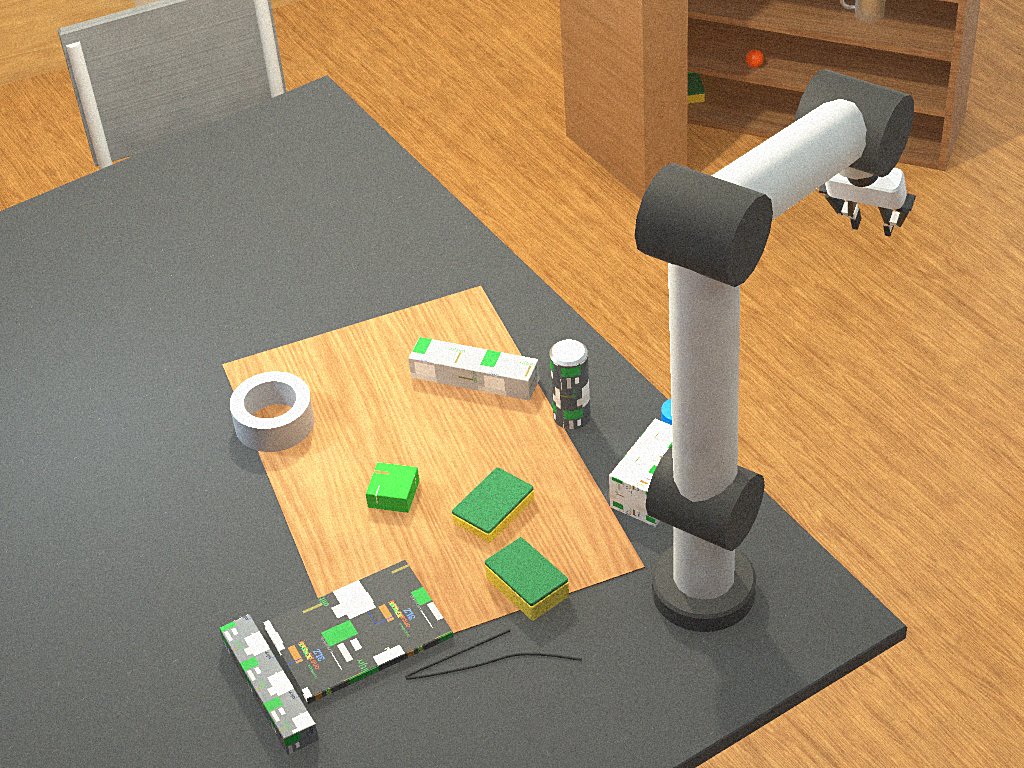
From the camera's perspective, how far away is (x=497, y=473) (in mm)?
2587

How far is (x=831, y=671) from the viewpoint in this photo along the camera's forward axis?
92.52 inches

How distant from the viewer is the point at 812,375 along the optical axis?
4.028 metres

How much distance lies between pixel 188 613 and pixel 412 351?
0.525m

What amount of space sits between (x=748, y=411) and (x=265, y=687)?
1.840 metres

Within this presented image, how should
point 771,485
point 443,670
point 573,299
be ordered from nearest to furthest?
point 443,670
point 771,485
point 573,299

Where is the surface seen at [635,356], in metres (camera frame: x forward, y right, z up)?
(4.103, 0.270, 0.060)

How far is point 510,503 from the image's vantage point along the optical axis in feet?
8.353

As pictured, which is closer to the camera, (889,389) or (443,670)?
(443,670)

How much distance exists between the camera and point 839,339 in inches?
161.50

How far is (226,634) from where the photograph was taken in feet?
7.891

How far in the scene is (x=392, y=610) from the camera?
244.5cm

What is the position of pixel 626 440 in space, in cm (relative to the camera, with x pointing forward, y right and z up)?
(265.5, 16.2, -8.0)

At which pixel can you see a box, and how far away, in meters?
[474,368], 2.716 meters

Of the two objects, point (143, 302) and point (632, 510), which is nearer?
point (632, 510)

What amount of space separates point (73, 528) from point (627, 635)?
790 mm

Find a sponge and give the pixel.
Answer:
(493,504)

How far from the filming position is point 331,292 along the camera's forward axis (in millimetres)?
2919

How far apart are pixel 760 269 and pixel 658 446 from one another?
1.801 metres
